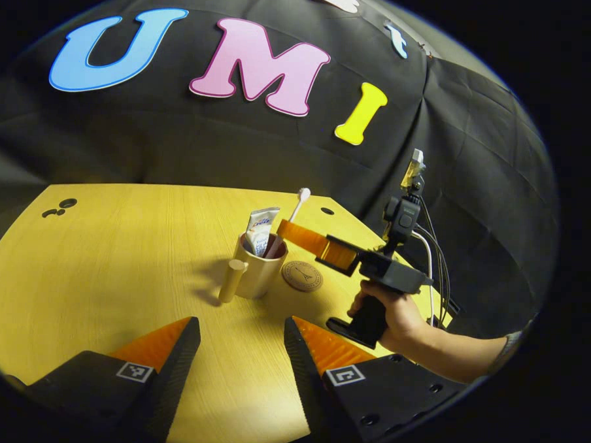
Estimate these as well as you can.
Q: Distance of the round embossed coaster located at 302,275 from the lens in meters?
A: 0.417
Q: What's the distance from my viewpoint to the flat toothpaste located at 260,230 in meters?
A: 0.285
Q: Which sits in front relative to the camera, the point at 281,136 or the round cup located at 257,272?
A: round cup located at 257,272
